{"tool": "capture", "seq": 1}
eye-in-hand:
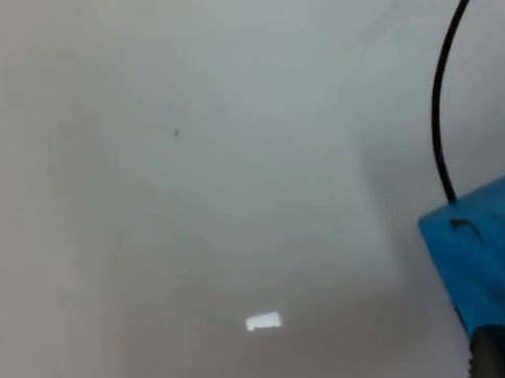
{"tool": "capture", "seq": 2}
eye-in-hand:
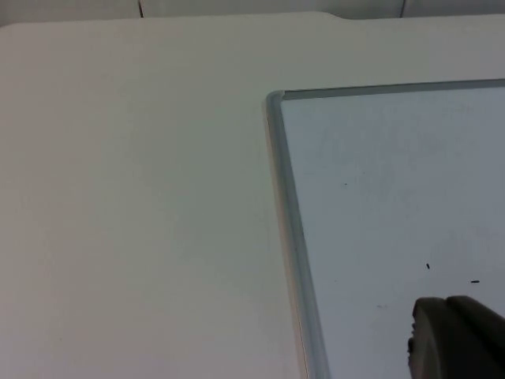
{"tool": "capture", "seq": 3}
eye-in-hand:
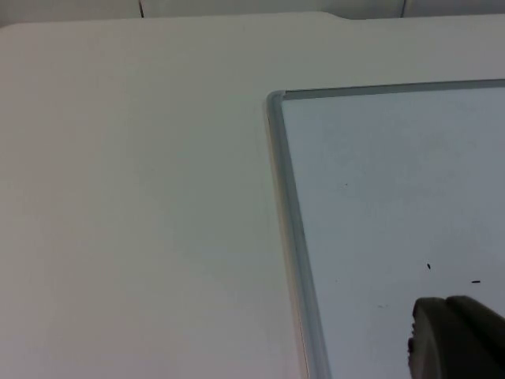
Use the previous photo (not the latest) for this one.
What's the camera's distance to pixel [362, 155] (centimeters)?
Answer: 53.4 cm
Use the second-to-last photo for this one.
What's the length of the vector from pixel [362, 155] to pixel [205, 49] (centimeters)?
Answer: 27.6 cm
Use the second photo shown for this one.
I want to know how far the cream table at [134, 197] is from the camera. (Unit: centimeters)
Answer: 48.8 cm
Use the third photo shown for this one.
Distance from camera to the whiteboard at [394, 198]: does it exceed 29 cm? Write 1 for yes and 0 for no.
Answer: 1
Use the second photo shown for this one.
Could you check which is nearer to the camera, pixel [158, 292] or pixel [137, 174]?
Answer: Pixel [158, 292]
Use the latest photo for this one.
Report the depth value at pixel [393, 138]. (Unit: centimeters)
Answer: 55.4 cm
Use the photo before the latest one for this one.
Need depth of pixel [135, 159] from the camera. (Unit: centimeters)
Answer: 52.4 cm
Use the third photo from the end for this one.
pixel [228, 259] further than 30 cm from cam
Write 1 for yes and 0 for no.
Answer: 0
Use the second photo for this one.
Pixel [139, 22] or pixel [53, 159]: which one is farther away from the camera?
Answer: Pixel [139, 22]
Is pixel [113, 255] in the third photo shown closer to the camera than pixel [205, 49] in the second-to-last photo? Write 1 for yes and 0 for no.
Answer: 1
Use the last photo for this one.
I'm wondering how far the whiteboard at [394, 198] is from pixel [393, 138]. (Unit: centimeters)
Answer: 9.2 cm
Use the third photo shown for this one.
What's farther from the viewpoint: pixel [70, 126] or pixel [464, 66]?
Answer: Pixel [464, 66]
